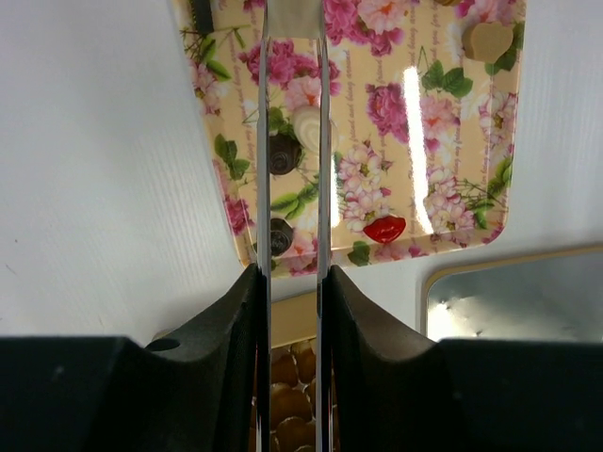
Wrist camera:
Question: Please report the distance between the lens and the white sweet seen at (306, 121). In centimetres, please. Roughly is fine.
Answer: 25

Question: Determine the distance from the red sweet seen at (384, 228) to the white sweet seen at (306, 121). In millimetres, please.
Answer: 104

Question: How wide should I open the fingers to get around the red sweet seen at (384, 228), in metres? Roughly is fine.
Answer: 0.02

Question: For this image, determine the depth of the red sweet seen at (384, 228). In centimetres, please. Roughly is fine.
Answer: 29

